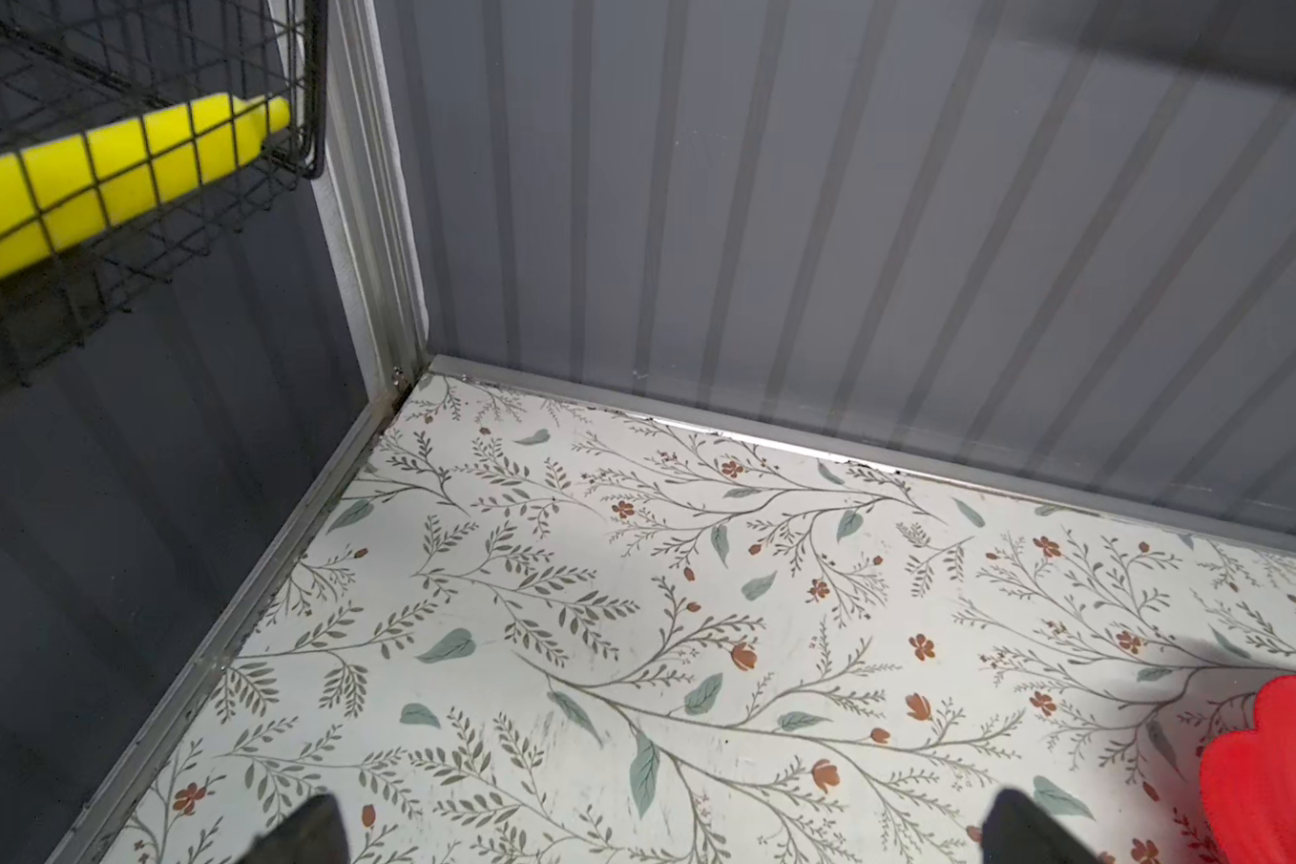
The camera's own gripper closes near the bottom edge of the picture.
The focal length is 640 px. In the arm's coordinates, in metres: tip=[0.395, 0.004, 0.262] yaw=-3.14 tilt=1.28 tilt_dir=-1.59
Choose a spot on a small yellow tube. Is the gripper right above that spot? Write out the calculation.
Small yellow tube: at (34, 200)
Spot straight below the gripper: below the image
Error right in the image: about -0.112 m
Error up in the image: about 0.076 m
Image right, in the arm's axes = (cos(yaw), sin(yaw)) = (cos(-3.14), sin(-3.14)) = (-1.000, -0.002)
Image up, in the arm's axes = (-sin(yaw), cos(yaw)) = (0.002, -1.000)
Move = error right * image right + error up * image up = -0.112 * (-1.000, -0.002) + 0.076 * (0.002, -1.000) = (0.112, -0.076) m
Target = tip + move = (0.395, 0.004) + (0.112, -0.076) = (0.507, -0.072) m
Length of the move = sqrt(0.112^2 + (-0.076)^2) = 0.135 m
Lined up (within 0.02 m)? 0.135 >= 0.02, so no
